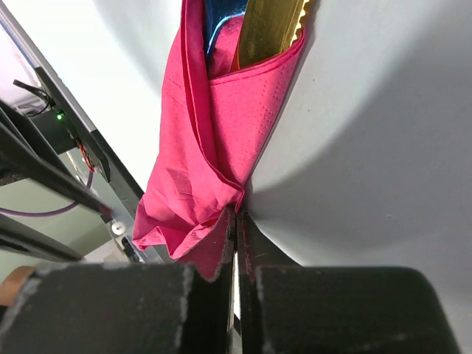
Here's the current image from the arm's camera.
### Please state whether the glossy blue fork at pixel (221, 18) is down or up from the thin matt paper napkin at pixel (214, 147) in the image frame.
Up

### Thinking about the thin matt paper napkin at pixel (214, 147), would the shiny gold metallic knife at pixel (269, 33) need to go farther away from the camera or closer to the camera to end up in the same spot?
Farther

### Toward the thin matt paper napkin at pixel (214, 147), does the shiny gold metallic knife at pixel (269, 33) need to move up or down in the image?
Down

